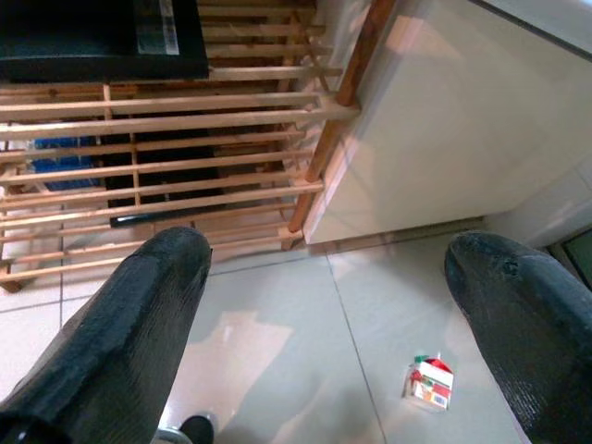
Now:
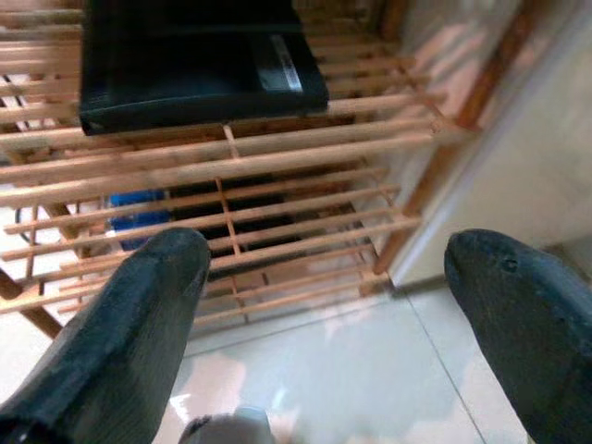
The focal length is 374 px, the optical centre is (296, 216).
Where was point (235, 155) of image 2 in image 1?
[107, 117]
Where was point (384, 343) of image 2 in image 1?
[294, 294]
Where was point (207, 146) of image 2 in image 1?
[79, 104]
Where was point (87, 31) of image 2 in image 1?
out of view
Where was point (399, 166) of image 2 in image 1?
[309, 133]
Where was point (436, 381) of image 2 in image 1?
[334, 331]
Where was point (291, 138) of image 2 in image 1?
[166, 102]
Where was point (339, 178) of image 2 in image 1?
[256, 139]
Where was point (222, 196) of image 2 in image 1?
[133, 148]
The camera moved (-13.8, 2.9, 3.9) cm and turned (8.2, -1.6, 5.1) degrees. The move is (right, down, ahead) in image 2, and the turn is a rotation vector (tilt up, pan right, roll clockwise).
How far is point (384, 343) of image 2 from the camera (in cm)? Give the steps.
Match in image 1: (294, 294)
Lens distortion: small
With the camera's turn undone = (294, 294) rotated by (-8.2, 1.6, -5.1) degrees = (314, 351)
Parallax in x = 314 - 384 = -70 px
Pixels from centre = 314 - 296 = 18 px
Depth = (focal length × move right - pixels from centre × move ahead) / parallax = (374 × (-13.8) - 18 × 3.9) / (-70) = (-5161.2 - 70.2) / (-70) = -5231.4 / (-70) = 74.7 cm
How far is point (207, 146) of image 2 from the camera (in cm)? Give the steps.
Match in image 1: (79, 104)
Lens distortion: small
With the camera's turn undone = (79, 104) rotated by (-8.2, 1.6, -5.1) degrees = (92, 180)
Parallax in x = 92 - 207 = -115 px
Pixels from centre = 92 - 296 = -204 px
Depth = (focal length × move right - pixels from centre × move ahead) / parallax = (374 × (-13.8) - (-204) × 3.9) / (-115) = (-5161.2 - (-795.6)) / (-115) = -4365.6 / (-115) = 38.0 cm
